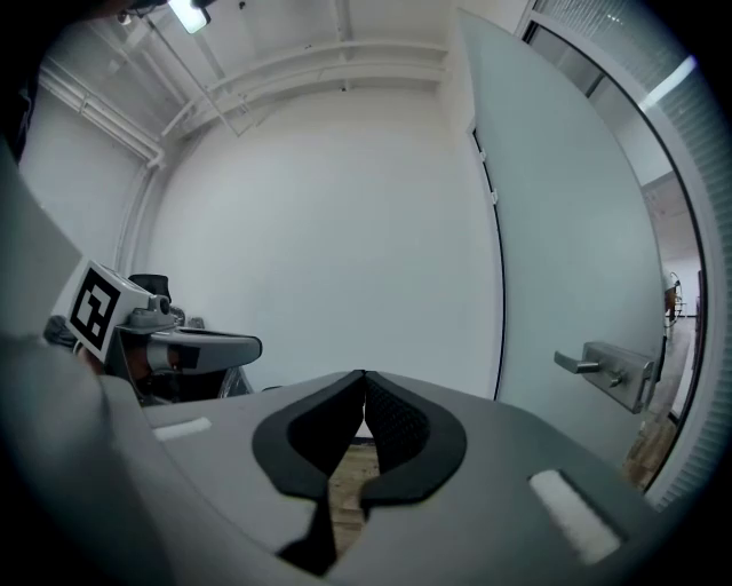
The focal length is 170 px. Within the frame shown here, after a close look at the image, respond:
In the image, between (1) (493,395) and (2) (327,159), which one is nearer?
(1) (493,395)

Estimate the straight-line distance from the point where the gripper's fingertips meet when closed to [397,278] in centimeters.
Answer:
91.9

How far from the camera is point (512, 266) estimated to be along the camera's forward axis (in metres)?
0.715

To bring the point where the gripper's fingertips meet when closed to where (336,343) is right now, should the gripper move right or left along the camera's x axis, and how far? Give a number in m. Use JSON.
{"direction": "left", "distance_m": 0.178}

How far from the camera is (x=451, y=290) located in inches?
37.33

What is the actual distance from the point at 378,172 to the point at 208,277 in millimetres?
1558

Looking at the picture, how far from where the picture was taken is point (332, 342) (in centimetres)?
101.8

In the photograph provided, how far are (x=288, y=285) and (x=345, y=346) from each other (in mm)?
534

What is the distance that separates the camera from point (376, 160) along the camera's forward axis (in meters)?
1.079

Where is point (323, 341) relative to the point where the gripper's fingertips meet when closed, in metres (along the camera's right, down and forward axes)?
(-0.266, 0.267, 0.917)

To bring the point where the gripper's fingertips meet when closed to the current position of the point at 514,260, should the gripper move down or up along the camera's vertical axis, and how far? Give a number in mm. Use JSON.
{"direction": "up", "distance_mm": 201}

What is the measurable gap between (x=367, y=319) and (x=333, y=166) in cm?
111.9

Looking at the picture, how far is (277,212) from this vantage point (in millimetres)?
1110

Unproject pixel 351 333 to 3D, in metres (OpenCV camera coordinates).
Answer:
(-0.093, 0.262, 1.009)

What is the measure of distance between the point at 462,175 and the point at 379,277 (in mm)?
955

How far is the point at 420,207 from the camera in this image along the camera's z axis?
1019 millimetres

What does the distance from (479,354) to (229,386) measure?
1.604m

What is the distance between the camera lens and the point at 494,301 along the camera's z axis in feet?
2.688

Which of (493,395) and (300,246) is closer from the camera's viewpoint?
(493,395)

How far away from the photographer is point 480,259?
915 mm

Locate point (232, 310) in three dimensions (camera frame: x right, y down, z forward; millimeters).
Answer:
(-999, 155, 1089)

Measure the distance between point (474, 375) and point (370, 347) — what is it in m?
0.664

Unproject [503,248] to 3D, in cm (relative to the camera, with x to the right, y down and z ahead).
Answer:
(73.5, -22.1, 77.5)

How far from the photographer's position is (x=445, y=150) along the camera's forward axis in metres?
1.036
